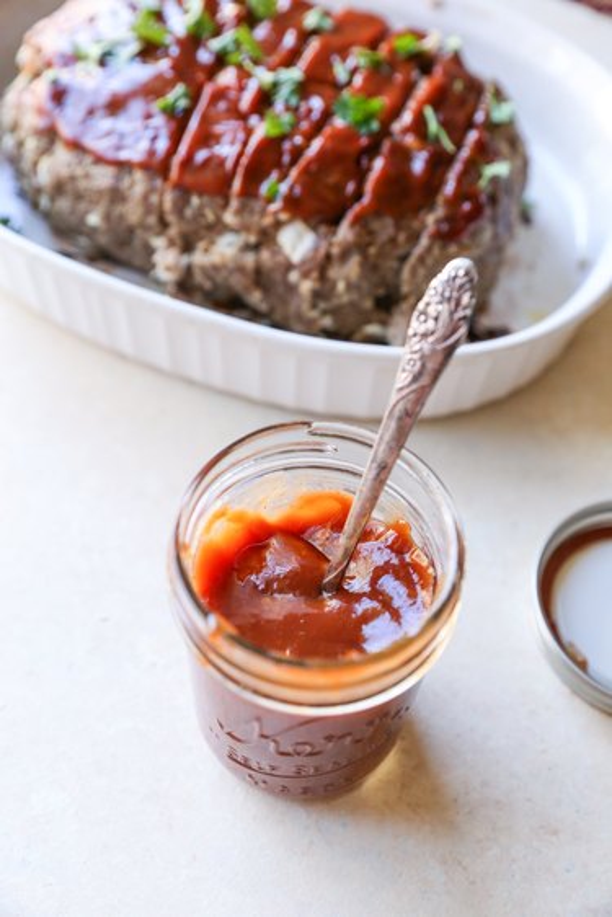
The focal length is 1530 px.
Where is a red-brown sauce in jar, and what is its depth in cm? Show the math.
Position in the image: (294, 575)
Opposite edges: (196, 562), (431, 598)
Apparent size = sqrt((431 - 196)^2 + (598 - 562)^2) = 238 px
Actual size: about 6.3 cm
Distance from the camera = focal length * actual size / apparent size = 1530 * 6.3 / 238 = 40.5 cm
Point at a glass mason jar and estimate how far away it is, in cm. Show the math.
Position in the image: (307, 694)
Opposite edges: (297, 795), (323, 423)
Apparent size = sqrt((323 - 297)^2 + (795 - 423)^2) = 373 px
Actual size: about 9.8 cm
Distance from the camera = focal length * actual size / apparent size = 1530 * 9.8 / 373 = 40.2 cm
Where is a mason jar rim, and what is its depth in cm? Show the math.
Position in the image: (310, 663)
Opposite edges: (170, 562), (461, 568)
Apparent size = sqrt((461 - 170)^2 + (568 - 562)^2) = 291 px
Actual size: about 7.1 cm
Distance from the camera = focal length * actual size / apparent size = 1530 * 7.1 / 291 = 37.3 cm
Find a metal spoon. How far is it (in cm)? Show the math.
Position in the image: (408, 392)
Opposite edges: (327, 591), (464, 258)
Apparent size = sqrt((464 - 327)^2 + (591 - 258)^2) = 360 px
Actual size: about 8.8 cm
Distance from the camera = focal length * actual size / apparent size = 1530 * 8.8 / 360 = 37.4 cm
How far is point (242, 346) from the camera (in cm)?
51.6
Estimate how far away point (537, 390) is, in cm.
56.7
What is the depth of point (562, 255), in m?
0.602
